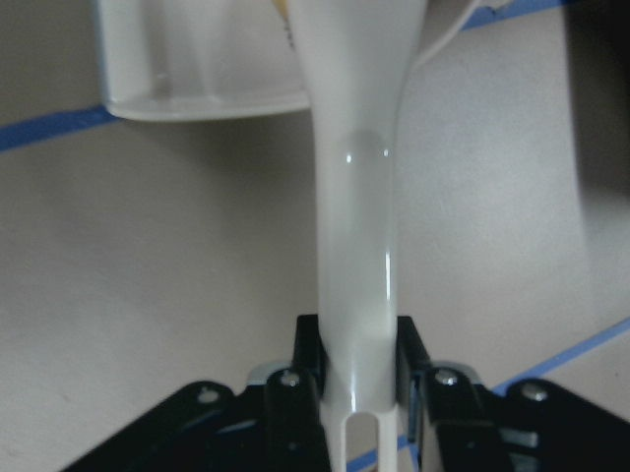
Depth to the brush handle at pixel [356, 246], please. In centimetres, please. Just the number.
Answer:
13.5
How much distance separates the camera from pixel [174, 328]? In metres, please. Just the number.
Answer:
0.238
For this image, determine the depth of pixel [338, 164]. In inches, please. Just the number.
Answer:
5.3
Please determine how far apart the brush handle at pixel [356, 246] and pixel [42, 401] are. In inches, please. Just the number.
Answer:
7.4
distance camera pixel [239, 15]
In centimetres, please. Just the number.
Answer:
21.9
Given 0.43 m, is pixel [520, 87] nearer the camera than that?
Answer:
Yep.
